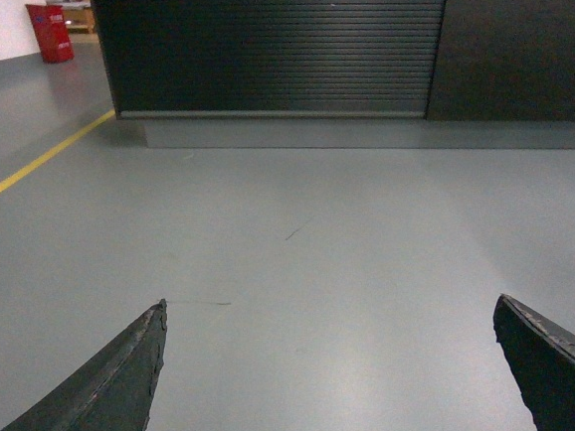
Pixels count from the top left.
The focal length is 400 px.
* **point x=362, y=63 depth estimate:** 5.2 ft
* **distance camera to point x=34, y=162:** 5.8 ft
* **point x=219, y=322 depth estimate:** 2.9 ft
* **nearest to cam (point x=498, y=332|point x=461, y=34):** point x=498, y=332
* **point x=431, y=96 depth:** 5.3 ft
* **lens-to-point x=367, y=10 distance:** 4.9 ft
